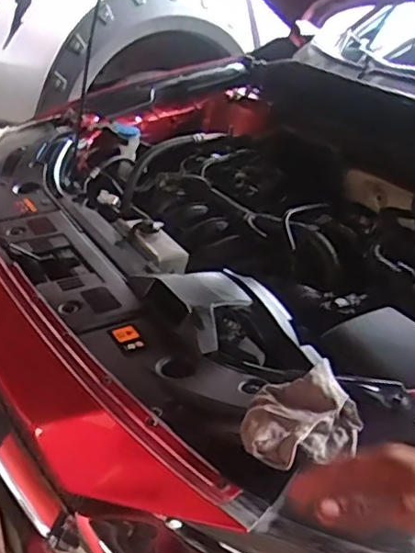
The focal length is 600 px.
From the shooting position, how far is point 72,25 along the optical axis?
7.676ft

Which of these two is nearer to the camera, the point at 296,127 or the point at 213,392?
the point at 213,392

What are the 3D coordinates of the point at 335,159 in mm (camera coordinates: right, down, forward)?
(343, -310, 1646)

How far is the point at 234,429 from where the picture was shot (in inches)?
26.76

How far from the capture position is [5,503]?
98.9 cm

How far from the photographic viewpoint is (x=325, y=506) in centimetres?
42.9

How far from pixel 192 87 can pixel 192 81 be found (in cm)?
1.7

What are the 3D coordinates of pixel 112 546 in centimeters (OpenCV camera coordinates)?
(-10.7, 30.4, 64.6)

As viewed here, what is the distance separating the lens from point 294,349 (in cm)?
86.6

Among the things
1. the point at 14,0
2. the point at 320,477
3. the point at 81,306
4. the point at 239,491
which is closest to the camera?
the point at 320,477

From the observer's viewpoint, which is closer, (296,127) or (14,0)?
(296,127)

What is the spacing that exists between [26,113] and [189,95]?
3.328ft

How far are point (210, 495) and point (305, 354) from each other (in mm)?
327

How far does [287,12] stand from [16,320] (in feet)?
4.908

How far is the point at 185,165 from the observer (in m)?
1.645

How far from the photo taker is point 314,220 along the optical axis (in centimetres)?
122.3

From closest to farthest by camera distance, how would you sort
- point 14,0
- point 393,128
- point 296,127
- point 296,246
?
point 296,246 < point 393,128 < point 296,127 < point 14,0

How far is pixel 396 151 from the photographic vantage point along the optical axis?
1.464 meters

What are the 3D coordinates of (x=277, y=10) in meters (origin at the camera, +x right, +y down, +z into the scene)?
(0.214, -0.811, 1.922)

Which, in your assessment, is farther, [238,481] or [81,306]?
[81,306]

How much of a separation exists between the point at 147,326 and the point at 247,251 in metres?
0.406

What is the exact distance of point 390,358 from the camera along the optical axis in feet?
3.006

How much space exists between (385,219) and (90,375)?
2.721 feet
